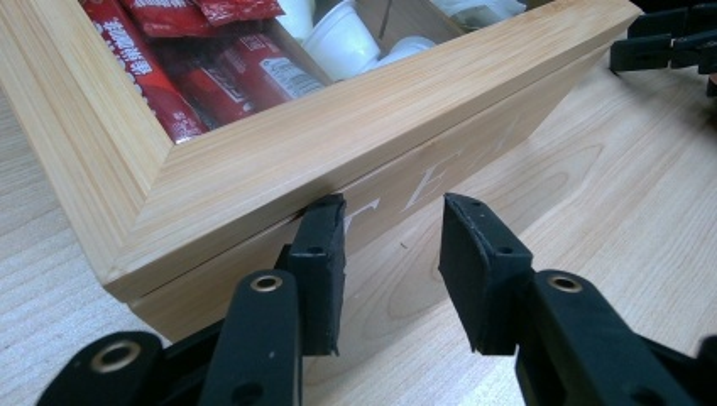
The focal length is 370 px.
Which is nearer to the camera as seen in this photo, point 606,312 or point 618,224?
point 606,312

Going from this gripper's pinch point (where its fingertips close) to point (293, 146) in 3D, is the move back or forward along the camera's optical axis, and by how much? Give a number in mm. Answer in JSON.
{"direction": "back", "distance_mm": 23}

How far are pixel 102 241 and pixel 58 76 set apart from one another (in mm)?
47

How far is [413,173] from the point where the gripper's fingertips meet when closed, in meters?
0.032

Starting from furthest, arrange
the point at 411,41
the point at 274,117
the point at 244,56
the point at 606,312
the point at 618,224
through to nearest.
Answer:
the point at 618,224, the point at 411,41, the point at 244,56, the point at 274,117, the point at 606,312

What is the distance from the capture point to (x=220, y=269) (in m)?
0.078

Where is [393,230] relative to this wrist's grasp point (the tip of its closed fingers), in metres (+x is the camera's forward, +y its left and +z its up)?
(0.073, -0.008, -0.006)

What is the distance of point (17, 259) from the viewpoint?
144 millimetres

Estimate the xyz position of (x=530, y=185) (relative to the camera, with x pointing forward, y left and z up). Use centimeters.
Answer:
(22.3, -10.4, 1.1)

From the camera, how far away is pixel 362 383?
0.148 meters

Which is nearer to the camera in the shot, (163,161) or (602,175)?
(163,161)

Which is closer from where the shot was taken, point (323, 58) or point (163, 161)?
point (163, 161)

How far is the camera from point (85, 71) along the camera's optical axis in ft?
0.291

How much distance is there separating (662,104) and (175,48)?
0.360 meters

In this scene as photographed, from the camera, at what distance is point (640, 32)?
319 mm

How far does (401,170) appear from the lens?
0.122 metres

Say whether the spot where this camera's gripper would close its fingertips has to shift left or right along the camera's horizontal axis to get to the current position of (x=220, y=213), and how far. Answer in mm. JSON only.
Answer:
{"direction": "left", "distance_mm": 39}

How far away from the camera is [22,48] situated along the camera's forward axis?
89 mm

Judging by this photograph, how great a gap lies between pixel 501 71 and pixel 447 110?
31 millimetres

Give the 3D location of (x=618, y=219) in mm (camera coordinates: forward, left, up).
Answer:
(224, -159, -10)

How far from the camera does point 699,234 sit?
23.2 cm

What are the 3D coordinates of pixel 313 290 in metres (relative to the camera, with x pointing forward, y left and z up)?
(0.073, 0.009, -0.017)

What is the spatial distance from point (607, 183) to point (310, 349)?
240mm

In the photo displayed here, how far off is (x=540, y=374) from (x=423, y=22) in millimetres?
153

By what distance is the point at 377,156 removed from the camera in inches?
4.04

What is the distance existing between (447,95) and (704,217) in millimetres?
243

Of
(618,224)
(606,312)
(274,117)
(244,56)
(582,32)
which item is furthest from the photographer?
(618,224)
